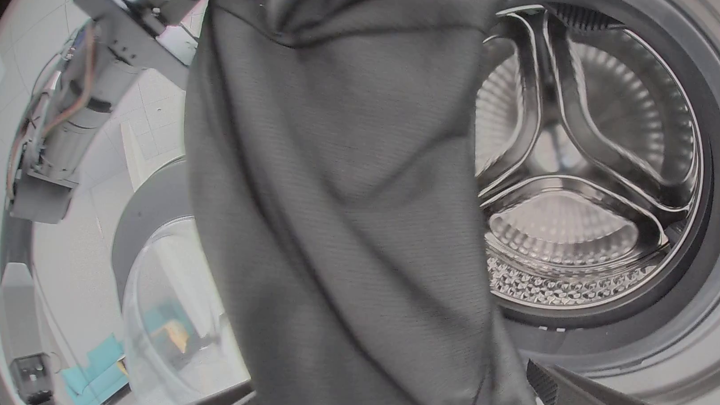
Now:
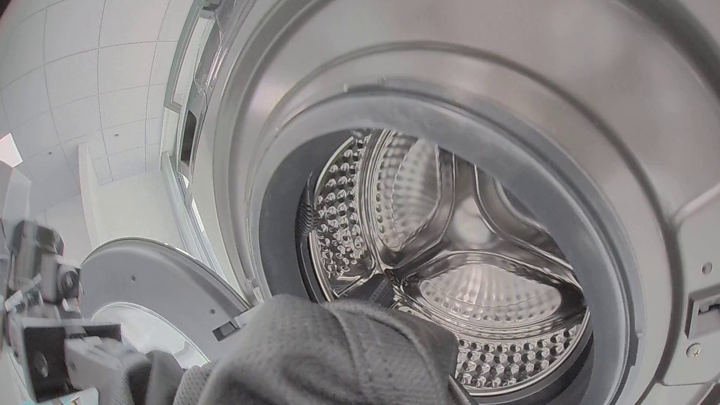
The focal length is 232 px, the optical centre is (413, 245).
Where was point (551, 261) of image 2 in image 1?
[631, 190]
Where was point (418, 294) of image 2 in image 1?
[488, 229]
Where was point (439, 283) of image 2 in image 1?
[512, 216]
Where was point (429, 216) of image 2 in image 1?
[509, 141]
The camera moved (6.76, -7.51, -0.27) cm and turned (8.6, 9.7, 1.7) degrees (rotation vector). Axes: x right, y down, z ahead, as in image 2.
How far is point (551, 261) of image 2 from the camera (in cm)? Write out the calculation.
Same point in image 1: (631, 190)
Lens distortion: too large to triangulate
Depth by eye ≈ 34.8 cm
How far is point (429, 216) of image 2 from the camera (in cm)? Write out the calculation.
Same point in image 1: (509, 141)
Lens distortion: too large to triangulate
Depth by eye ≈ 42.0 cm
